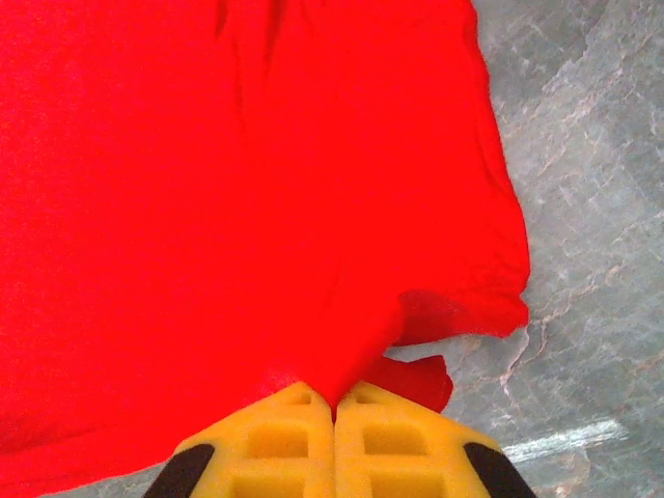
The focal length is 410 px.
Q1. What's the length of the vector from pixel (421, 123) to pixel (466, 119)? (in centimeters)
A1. About 2.5 centimeters, straight-line.

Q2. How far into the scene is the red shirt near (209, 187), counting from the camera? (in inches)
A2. I'd estimate 10.6 inches.

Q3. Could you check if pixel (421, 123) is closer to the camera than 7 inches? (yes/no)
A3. no

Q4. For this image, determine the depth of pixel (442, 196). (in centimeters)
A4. Around 23.6 centimeters.

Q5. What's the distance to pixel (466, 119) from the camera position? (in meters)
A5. Its depth is about 0.234 meters.

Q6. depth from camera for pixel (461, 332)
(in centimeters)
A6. Roughly 23.6 centimeters from the viewpoint.

